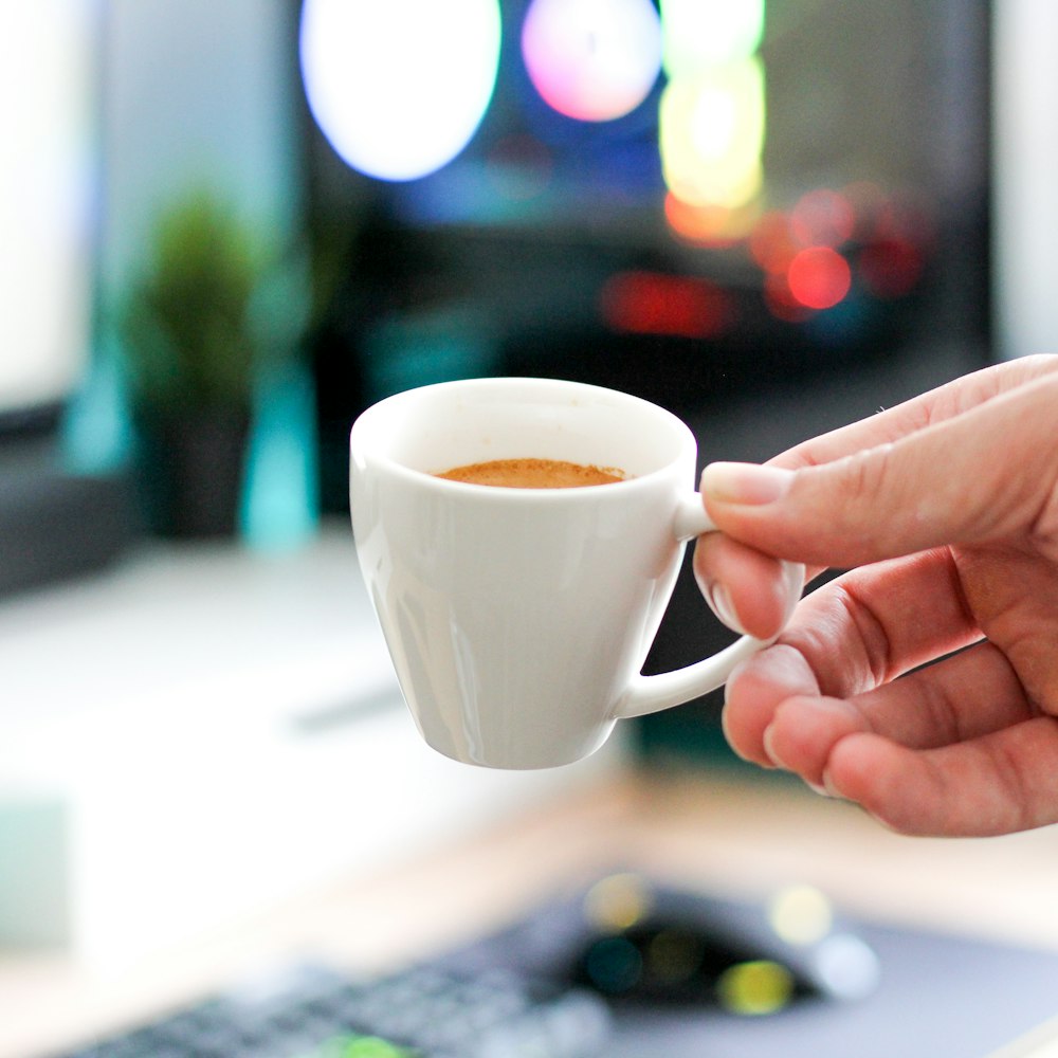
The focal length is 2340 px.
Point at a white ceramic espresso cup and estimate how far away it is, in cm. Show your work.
Pixel: (528, 565)
Opposite edges: (468, 381), (588, 752)
Size in the image = sqrt((588 - 468)^2 + (752 - 381)^2) = 390 px
True size ≈ 7.9 cm
Depth = focal length * true size / size in the image = 2340 * 7.9 / 390 = 47.4 cm
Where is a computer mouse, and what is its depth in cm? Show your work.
Pixel: (716, 947)
Opposite edges: (581, 936), (877, 960)
Size in the image = sqrt((877 - 581)^2 + (960 - 936)^2) = 297 px
True size ≈ 11.2 cm
Depth = focal length * true size / size in the image = 2340 * 11.2 / 297 = 88.2 cm
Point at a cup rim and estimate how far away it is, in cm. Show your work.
Pixel: (517, 382)
Opposite edges: (349, 433), (695, 439)
Size in the image = sqrt((695 - 349)^2 + (439 - 433)^2) = 346 px
True size ≈ 7.0 cm
Depth = focal length * true size / size in the image = 2340 * 7.0 / 346 = 47.3 cm
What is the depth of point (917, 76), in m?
1.011
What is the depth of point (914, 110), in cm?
103.2
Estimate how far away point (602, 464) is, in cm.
48.2
